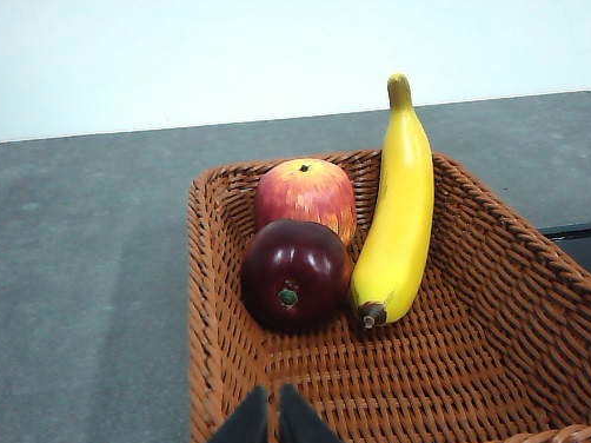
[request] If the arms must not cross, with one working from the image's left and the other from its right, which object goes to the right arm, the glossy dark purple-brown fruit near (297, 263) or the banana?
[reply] the banana
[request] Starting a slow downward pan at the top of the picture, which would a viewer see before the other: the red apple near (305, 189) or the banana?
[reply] the red apple
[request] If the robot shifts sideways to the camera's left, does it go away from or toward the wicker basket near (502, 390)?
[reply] away from
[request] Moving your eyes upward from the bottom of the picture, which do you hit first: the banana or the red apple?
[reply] the banana
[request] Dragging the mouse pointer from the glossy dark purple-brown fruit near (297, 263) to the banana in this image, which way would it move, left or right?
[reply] right
